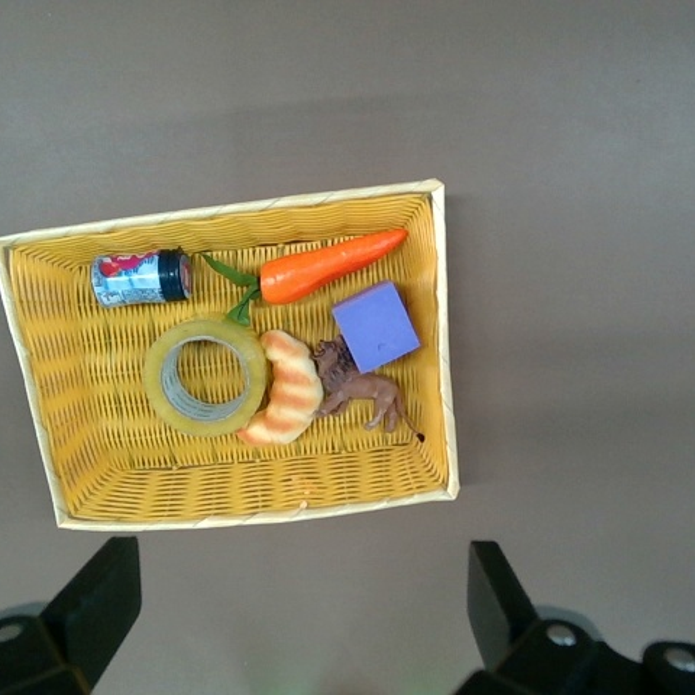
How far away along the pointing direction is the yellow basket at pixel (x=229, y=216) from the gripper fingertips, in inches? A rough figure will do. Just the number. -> 13
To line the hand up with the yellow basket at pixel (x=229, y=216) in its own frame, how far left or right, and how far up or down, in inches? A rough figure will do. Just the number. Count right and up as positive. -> (-3, 5)
